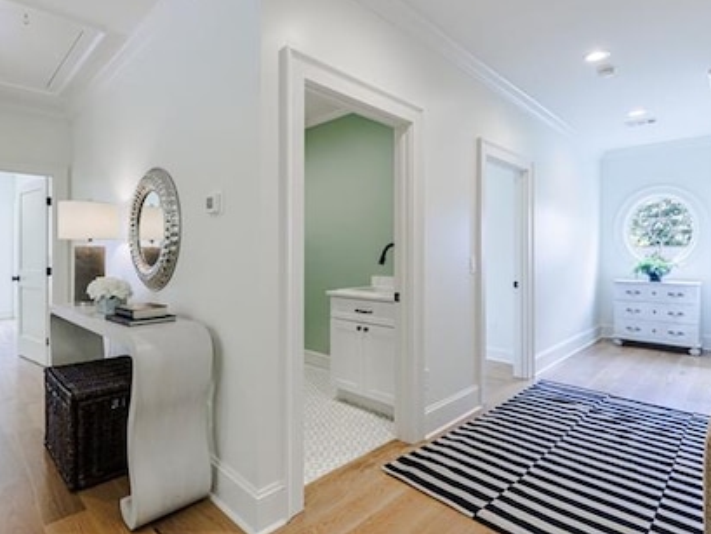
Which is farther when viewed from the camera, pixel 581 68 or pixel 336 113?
pixel 336 113

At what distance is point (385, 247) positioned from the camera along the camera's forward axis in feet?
13.2

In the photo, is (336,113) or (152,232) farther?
(336,113)

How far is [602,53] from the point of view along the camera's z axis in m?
3.23

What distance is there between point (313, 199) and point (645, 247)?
15.3 ft

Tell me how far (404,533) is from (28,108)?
193 inches

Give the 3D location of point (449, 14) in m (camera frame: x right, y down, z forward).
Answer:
(0.57, -1.56, 2.65)

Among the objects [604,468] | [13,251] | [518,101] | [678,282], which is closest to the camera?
[604,468]

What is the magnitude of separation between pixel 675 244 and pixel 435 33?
499cm

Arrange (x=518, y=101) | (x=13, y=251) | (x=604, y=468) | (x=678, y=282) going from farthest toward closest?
(x=13, y=251), (x=678, y=282), (x=518, y=101), (x=604, y=468)

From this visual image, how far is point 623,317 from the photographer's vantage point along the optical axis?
5803 millimetres

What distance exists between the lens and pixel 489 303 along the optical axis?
16.9ft

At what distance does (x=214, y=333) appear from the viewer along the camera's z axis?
2161mm

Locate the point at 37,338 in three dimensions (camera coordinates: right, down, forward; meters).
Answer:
(-3.44, 0.76, 4.48)

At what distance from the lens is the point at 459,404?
3.20 meters

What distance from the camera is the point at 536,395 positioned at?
376 cm

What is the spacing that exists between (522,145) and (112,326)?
12.0 feet

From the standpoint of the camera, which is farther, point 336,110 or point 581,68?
point 336,110

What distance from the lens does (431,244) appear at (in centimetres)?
289

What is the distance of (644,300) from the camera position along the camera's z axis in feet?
18.6

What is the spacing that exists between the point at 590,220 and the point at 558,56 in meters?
3.22

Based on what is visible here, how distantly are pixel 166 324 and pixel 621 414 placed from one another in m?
3.28

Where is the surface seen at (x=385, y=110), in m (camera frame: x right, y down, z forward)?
(0.16, -0.91, 2.48)
